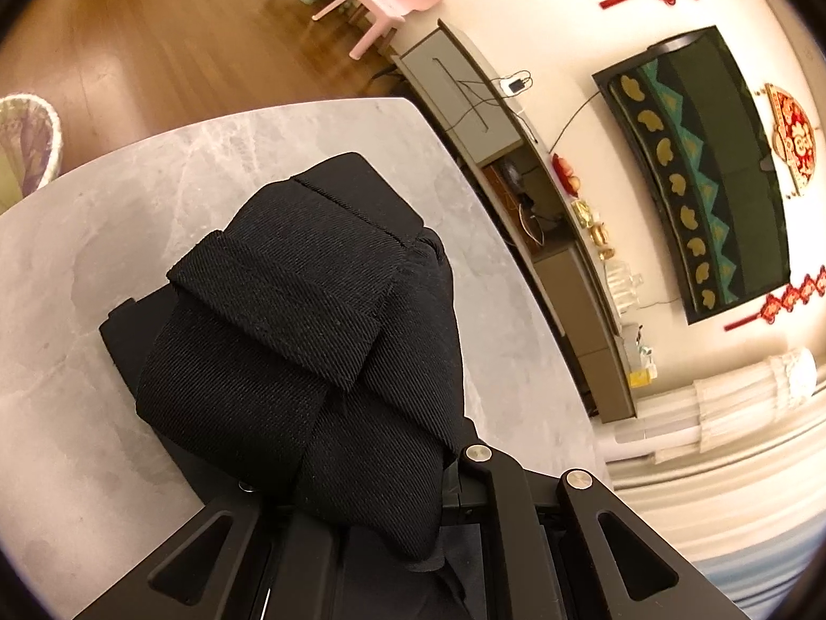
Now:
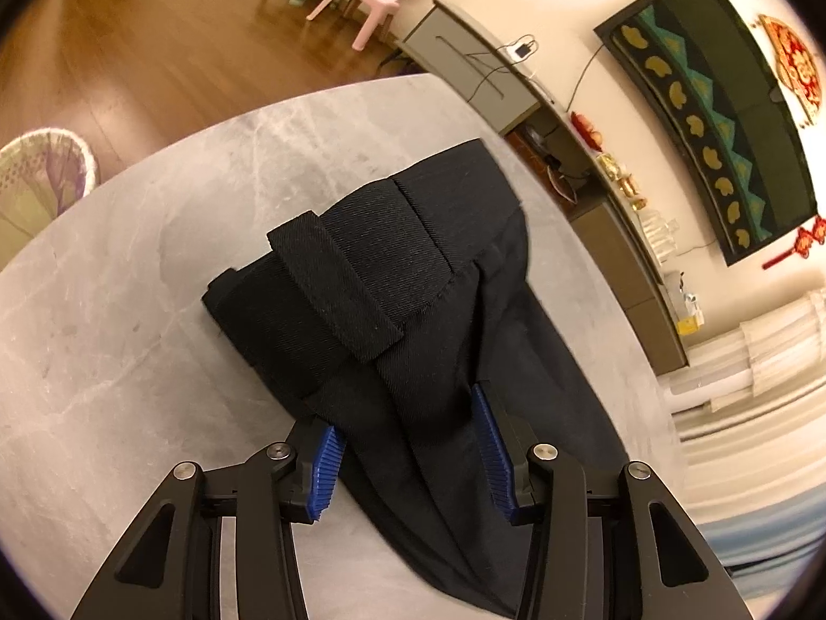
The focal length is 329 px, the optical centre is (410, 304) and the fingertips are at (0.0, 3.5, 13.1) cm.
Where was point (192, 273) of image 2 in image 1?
[98, 298]
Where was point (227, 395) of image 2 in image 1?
[117, 423]
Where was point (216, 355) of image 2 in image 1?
[110, 384]
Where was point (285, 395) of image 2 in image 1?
[159, 432]
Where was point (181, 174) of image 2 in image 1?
[107, 189]
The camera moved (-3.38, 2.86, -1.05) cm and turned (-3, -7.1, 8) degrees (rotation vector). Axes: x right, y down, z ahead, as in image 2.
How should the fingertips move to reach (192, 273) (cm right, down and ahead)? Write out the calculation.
Match in image 1: (98, 298)
Lens distortion: too large to triangulate
Depth by eye ≈ 14.4 cm
Right of the camera ≈ -11.4 cm
Down from the camera ≈ -1.6 cm
Offset = (right, down, depth) - fingertips = (-11.4, -1.6, 14.4) - (0.0, 3.5, 13.1) = (-11.4, -5.1, 1.3) cm
Between the fingers? no
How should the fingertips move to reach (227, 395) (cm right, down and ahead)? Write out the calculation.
Match in image 1: (117, 423)
Lens distortion: too large to triangulate
Depth by eye ≈ 13.6 cm
Right of the camera ≈ -8.8 cm
Down from the camera ≈ 4.4 cm
Offset = (right, down, depth) - fingertips = (-8.8, 4.4, 13.6) - (0.0, 3.5, 13.1) = (-8.8, 0.9, 0.5) cm
Between the fingers? no
